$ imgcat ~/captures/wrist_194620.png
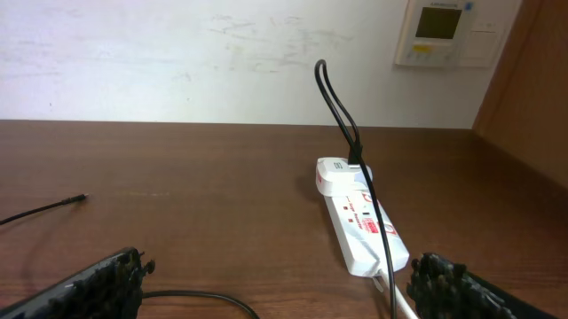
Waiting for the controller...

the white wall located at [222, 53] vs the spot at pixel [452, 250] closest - The spot at pixel [452, 250]
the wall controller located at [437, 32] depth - 55.8 centimetres
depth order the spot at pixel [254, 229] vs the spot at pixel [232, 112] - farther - The spot at pixel [232, 112]
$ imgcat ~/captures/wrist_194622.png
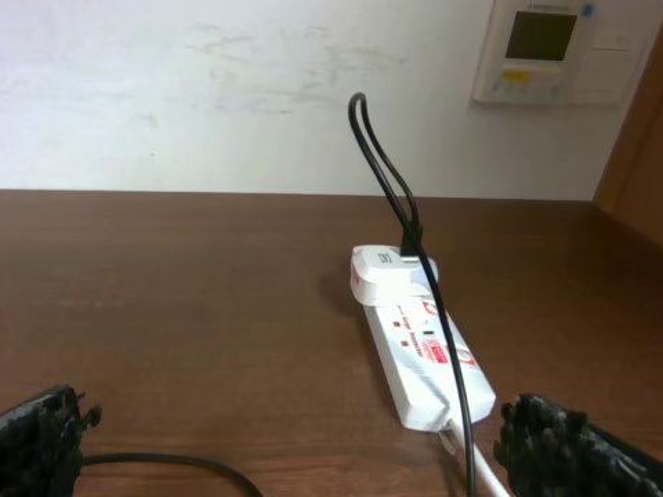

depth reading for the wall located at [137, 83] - 51.9 centimetres
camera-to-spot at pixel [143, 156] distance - 56.4 centimetres
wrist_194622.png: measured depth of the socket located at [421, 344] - 33.9 centimetres
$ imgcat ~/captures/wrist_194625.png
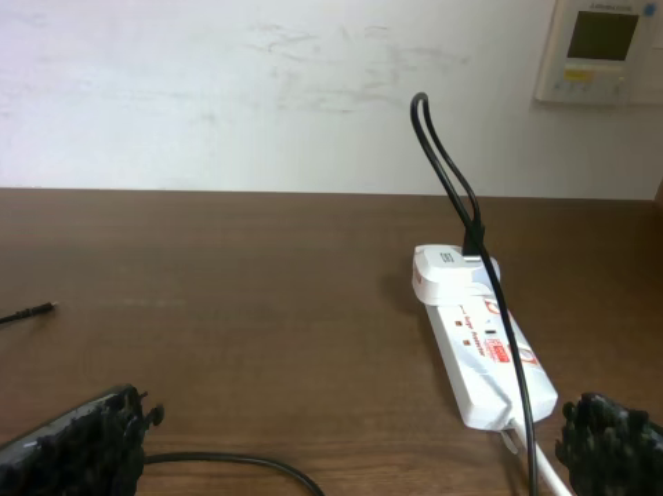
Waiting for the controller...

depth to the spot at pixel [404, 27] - 52.3 centimetres
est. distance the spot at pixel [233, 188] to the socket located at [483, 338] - 40.8 centimetres
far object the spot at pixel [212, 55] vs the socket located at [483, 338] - The spot at pixel [212, 55]
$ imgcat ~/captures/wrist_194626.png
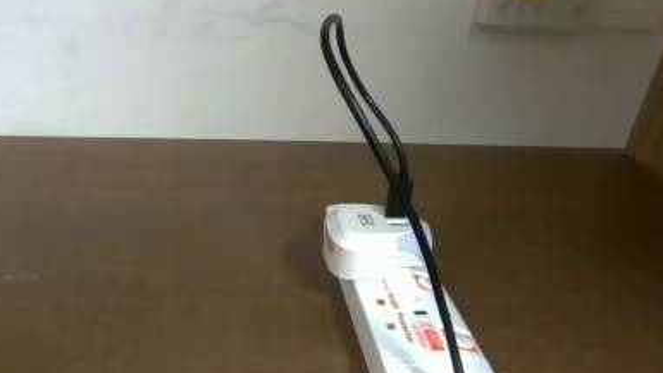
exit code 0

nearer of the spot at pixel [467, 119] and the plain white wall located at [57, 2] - The plain white wall located at [57, 2]
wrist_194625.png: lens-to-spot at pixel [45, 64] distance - 53.0 centimetres
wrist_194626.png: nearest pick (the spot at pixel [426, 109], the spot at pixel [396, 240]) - The spot at pixel [396, 240]
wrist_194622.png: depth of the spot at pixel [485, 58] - 57.4 centimetres
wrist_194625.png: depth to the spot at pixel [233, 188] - 61.8 centimetres
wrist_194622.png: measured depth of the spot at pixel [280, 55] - 53.4 centimetres
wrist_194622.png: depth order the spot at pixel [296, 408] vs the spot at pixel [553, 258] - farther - The spot at pixel [553, 258]
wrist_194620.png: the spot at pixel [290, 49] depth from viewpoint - 55.3 centimetres
